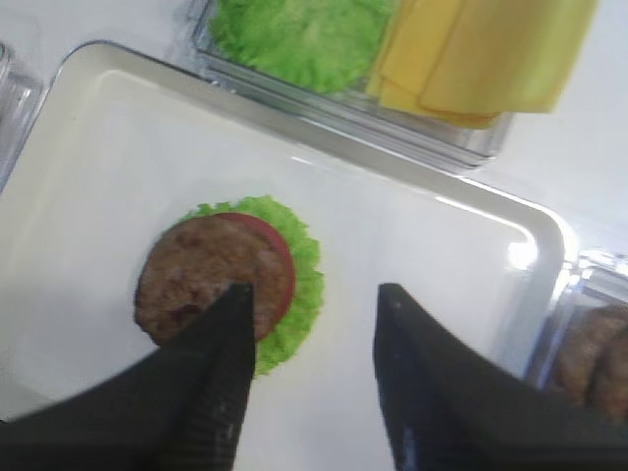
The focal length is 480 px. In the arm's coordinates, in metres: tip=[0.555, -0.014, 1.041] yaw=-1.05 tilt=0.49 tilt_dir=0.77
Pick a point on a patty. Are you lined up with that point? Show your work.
Patty: at (206, 254)
Going straight down, the gripper lands at: (352, 296)
Gap right in the image ≈ -0.091 m
Gap up in the image ≈ 0.027 m
Image right, in the arm's axes = (cos(yaw), sin(yaw)) = (cos(-1.05), sin(-1.05)) = (0.498, -0.867)
Image up, in the arm's axes = (-sin(yaw), cos(yaw)) = (0.867, 0.498)
Move = gap right × image right + gap up × image up = -0.091 × (0.498, -0.867) + 0.027 × (0.867, 0.498) = (-0.022, 0.092) m
Target = tip + move = (0.555, -0.014) + (-0.022, 0.092) = (0.533, 0.078) m
Distance to move = √((-0.022)² + 0.092²) = 0.095 m
Lined up (within 0.02 m)? 0.095 ≥ 0.02, so no
